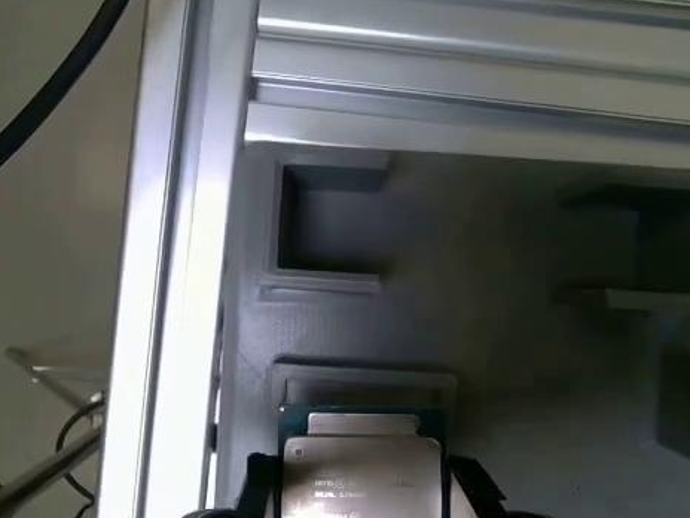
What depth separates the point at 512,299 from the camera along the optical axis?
0.192m

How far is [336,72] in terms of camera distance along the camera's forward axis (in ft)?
0.663

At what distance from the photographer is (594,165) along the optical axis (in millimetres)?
198

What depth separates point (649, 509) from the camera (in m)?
0.191

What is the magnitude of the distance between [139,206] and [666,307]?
16.3cm

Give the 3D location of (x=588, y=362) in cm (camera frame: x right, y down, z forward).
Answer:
(7.9, 3.4, 19.1)

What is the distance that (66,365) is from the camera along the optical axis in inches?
40.18

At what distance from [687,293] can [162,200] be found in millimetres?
163

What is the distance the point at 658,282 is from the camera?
0.182m

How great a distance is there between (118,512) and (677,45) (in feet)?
0.812

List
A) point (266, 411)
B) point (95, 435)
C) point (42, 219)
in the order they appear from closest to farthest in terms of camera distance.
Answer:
point (266, 411)
point (95, 435)
point (42, 219)

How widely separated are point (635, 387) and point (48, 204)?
1.073 metres

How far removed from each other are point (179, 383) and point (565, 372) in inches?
5.07

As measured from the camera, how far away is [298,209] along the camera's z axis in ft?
0.629

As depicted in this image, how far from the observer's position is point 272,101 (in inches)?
7.99

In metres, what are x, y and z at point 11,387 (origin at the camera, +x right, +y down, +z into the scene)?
(-0.607, 0.233, 1.018)

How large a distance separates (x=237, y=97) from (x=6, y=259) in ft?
3.345

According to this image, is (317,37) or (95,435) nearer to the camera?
(317,37)

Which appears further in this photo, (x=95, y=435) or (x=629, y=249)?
(x=95, y=435)

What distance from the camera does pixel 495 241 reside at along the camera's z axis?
19.3 centimetres

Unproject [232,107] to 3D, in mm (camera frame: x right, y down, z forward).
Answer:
(-38, -51, 199)

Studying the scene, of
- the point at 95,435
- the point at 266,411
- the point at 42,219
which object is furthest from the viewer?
the point at 42,219
